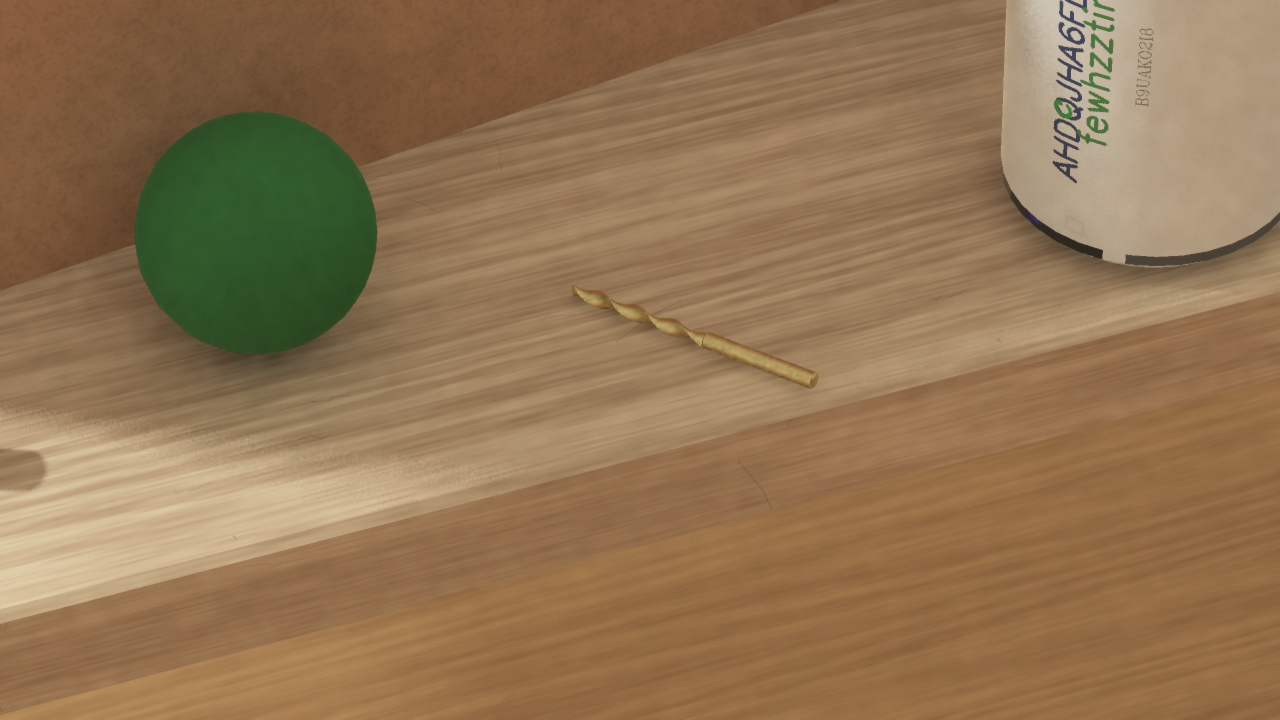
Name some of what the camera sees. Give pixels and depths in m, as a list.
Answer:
- ball (255,232): 0.883 m

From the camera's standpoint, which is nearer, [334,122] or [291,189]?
[291,189]

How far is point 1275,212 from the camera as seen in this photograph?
3.040ft

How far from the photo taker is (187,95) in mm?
925

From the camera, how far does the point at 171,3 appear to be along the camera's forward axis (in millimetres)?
907

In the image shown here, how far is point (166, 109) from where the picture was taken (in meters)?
0.925

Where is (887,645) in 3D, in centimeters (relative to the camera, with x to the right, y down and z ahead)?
(11.7, 13.5, 206.1)

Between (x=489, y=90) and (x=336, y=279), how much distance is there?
0.088 meters

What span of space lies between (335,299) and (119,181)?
0.214 ft

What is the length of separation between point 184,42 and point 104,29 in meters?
0.020

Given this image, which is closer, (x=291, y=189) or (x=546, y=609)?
(x=291, y=189)

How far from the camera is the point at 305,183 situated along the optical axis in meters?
0.888

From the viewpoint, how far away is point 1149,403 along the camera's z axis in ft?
3.072

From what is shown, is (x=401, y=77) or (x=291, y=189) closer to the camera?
(x=291, y=189)

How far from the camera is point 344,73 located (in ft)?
3.090

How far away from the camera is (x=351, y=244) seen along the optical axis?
0.895m

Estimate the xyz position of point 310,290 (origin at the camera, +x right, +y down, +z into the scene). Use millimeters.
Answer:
(-67, -14, 890)

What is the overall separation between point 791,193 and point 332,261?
114 millimetres
